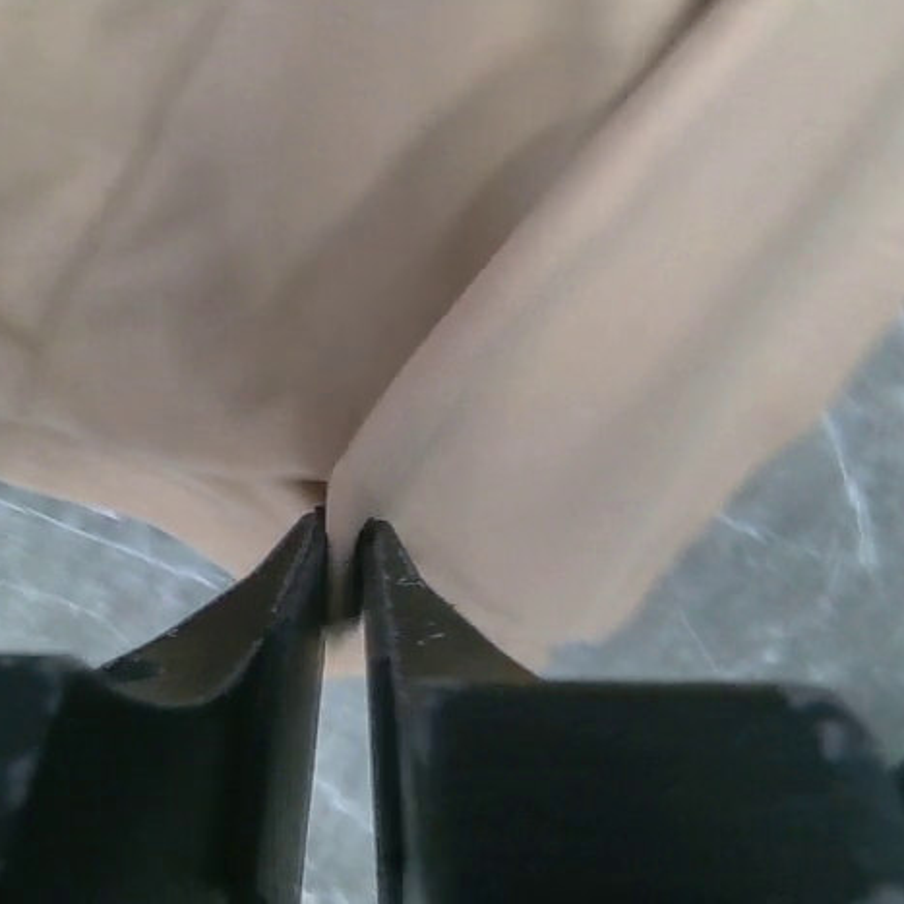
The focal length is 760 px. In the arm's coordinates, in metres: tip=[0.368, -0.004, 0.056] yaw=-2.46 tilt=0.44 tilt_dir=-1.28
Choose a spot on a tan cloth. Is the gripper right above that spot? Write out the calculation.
Tan cloth: at (510, 256)
Going straight down, the gripper lands at: (334, 482)
Error right in the image ≈ 0.041 m
Error up in the image ≈ 0.045 m
Image right, in the arm's axes = (cos(yaw), sin(yaw)) = (cos(-2.46), sin(-2.46)) = (-0.777, -0.630)
Image up, in the arm's axes = (-sin(yaw), cos(yaw)) = (0.630, -0.777)
Move = error right · image right + error up · image up = 0.041 · (-0.777, -0.630) + 0.045 · (0.630, -0.777) = (-0.004, -0.061) m
Goal = tip + move = (0.368, -0.004) + (-0.004, -0.061) = (0.364, -0.065) m
Length of the move = √((-0.004)² + (-0.061)²) = 0.061 m
Lined up (within 0.02 m)? 0.061 ≥ 0.02, so no
